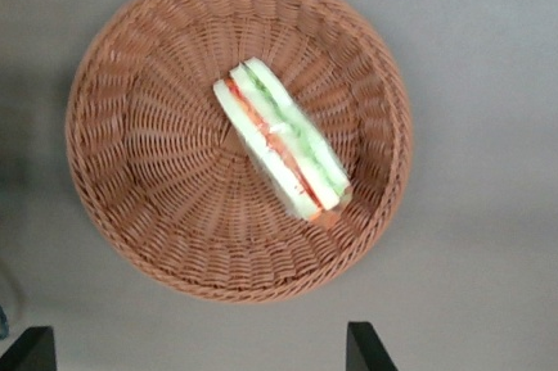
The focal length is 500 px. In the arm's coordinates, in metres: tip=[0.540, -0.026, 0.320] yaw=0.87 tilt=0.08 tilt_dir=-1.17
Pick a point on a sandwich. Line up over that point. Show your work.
Sandwich: at (280, 140)
Going straight down, the gripper lands at: (261, 163)
Error right in the image ≈ 0.014 m
Error up in the image ≈ 0.017 m
Image right, in the arm's axes = (cos(yaw), sin(yaw)) = (cos(0.87), sin(0.87)) = (0.645, 0.764)
Image up, in the arm's axes = (-sin(yaw), cos(yaw)) = (-0.764, 0.645)
Move = error right * image right + error up * image up = 0.014 * (0.645, 0.764) + 0.017 * (-0.764, 0.645) = (-0.004, 0.022) m
Target = tip + move = (0.540, -0.026) + (-0.004, 0.022) = (0.536, -0.004) m
Length of the move = sqrt((-0.004)^2 + 0.022^2) = 0.022 m
Lined up already (within 0.02 m)? 0.022 >= 0.02, so no
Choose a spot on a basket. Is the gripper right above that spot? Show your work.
Basket: at (151, 198)
Going straight down, the gripper lands at: (261, 163)
Error right in the image ≈ -0.112 m
Error up in the image ≈ -0.057 m
Image right, in the arm's axes = (cos(yaw), sin(yaw)) = (cos(0.87), sin(0.87)) = (0.645, 0.764)
Image up, in the arm's axes = (-sin(yaw), cos(yaw)) = (-0.764, 0.645)
Move = error right * image right + error up * image up = -0.112 * (0.645, 0.764) + (-0.057) * (-0.764, 0.645) = (-0.029, -0.122) m
Target = tip + move = (0.540, -0.026) + (-0.029, -0.122) = (0.511, -0.148) m
Length of the move = sqrt((-0.029)^2 + (-0.122)^2) = 0.125 m
Lined up (within 0.02 m)? 0.125 >= 0.02, so no
